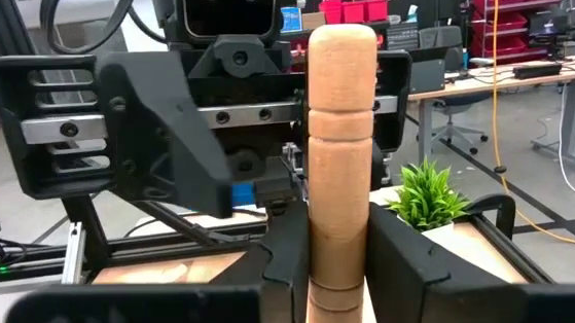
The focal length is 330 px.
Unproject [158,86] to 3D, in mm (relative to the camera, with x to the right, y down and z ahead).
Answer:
(-48, -28, 125)

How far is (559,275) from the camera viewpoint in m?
1.553

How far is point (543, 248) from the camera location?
1.740 meters

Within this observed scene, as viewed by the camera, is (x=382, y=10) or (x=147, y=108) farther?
(x=382, y=10)

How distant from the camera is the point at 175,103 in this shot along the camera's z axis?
12.1 centimetres

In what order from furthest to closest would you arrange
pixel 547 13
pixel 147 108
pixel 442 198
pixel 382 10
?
pixel 547 13 > pixel 382 10 > pixel 442 198 > pixel 147 108

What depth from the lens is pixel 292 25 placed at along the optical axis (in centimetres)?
203.3

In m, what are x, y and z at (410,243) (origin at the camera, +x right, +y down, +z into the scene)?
(0.028, 0.018, 0.073)

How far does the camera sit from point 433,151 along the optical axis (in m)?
3.143

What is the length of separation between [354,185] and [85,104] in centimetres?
12.2

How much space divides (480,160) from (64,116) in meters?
3.211

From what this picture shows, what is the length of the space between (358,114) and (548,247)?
222.9 cm

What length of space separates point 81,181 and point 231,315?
0.141 metres

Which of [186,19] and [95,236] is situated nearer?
[186,19]

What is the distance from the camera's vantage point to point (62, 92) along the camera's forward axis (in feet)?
0.454

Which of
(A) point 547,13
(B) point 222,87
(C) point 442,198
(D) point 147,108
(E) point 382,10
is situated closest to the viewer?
(D) point 147,108

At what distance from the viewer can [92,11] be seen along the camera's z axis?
4886 millimetres

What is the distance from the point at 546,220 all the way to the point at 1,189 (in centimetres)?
486.0

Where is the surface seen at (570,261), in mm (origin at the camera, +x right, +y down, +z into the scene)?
(1439, 511, 1618)

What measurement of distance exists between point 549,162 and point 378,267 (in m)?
3.352

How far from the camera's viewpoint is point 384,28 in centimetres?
200.0

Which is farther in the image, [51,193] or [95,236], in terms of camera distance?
[95,236]

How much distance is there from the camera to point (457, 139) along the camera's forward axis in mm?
3299
